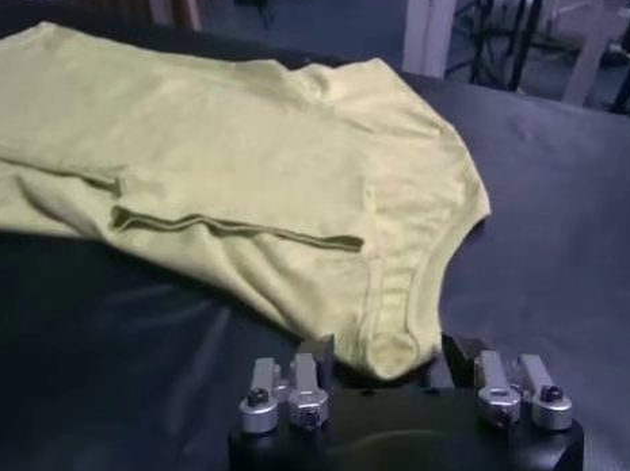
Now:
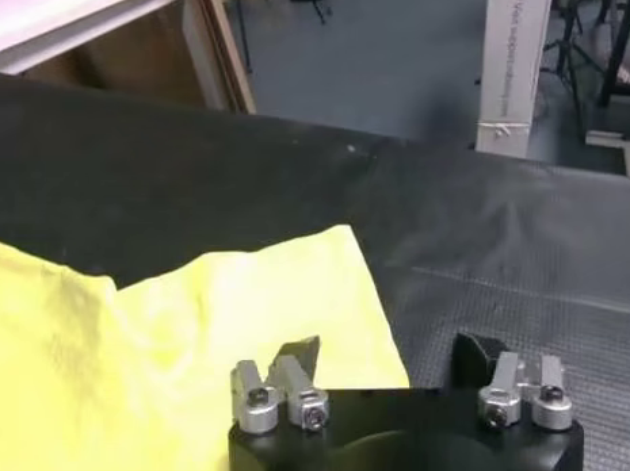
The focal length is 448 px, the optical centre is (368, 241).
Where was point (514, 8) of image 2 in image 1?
[426, 14]
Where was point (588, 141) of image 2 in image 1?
hidden
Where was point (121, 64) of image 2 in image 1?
hidden
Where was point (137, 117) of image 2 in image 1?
[151, 32]
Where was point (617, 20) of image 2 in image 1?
[520, 53]
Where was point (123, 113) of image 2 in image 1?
[140, 29]
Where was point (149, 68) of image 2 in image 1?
hidden
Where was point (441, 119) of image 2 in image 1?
hidden
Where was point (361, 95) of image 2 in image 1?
hidden
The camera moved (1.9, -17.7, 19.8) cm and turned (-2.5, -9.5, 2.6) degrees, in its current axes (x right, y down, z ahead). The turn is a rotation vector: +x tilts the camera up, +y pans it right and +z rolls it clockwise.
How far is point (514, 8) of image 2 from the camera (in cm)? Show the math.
Match in image 1: (426, 14)
Lens distortion: small
With the camera's turn undone = (426, 14) rotated by (2.5, 9.5, -2.6) degrees = (495, -24)
Parallax in y = -24 − 8 = -32 px
Pixels from centre = -24 − 241 = -265 px
Depth = (focal length × move down − pixels from centre × move ahead) ÷ parallax = (448 × (-17.7) − (-265) × 19.8) ÷ (-32) = (-7929.6 − (-5247)) ÷ (-32) = -2682.6 ÷ (-32) = 83.8 cm
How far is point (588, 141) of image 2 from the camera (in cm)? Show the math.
Match in image 1: hidden, so can't triangulate
Depth ≈ 167.2 cm
